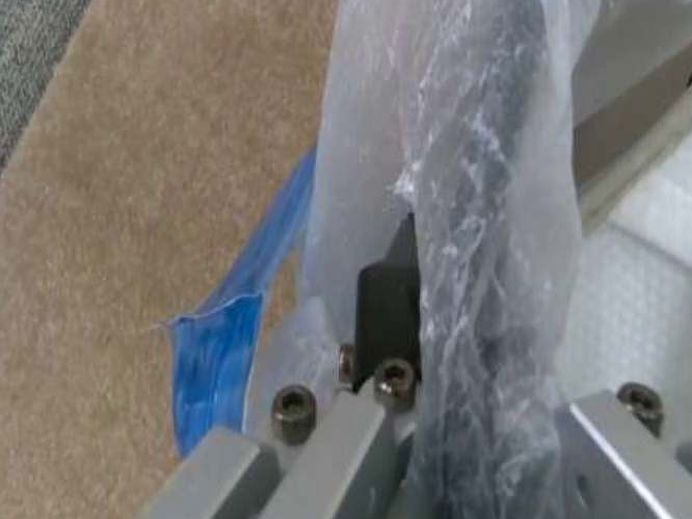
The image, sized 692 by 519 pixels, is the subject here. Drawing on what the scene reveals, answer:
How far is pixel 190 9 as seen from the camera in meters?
0.431

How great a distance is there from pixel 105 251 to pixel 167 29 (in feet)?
0.478

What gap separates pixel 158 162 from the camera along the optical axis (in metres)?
0.411

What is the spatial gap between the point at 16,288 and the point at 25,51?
0.150 metres

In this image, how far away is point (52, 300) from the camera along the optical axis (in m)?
0.397

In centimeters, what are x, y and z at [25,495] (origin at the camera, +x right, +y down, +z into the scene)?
(-22.8, 12.6, 37.4)

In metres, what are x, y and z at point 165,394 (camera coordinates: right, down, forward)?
(-0.132, 0.075, 0.382)

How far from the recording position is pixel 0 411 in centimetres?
38.5

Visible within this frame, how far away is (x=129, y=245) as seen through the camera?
1.317ft

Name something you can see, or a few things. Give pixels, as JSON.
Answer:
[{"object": "blue wrapper", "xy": [216, 359]}]

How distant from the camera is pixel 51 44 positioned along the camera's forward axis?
0.433 metres

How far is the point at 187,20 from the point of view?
1.410 ft

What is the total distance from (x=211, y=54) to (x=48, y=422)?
244 mm

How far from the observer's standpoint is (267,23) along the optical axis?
1.400ft

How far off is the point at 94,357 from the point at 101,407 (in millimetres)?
28
